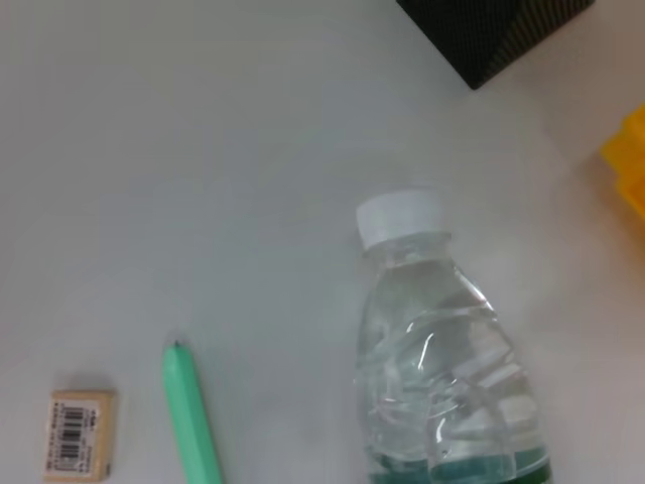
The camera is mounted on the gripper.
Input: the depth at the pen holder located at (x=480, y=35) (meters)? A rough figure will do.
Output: 0.23 meters
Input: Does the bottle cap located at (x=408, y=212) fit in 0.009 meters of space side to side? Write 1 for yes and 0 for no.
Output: 0
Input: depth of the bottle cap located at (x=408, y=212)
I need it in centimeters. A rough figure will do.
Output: 25 centimeters
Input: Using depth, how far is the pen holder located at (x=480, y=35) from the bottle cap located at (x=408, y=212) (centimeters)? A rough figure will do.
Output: 7 centimeters
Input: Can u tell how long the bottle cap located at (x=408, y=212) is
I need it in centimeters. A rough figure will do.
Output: 4 centimeters
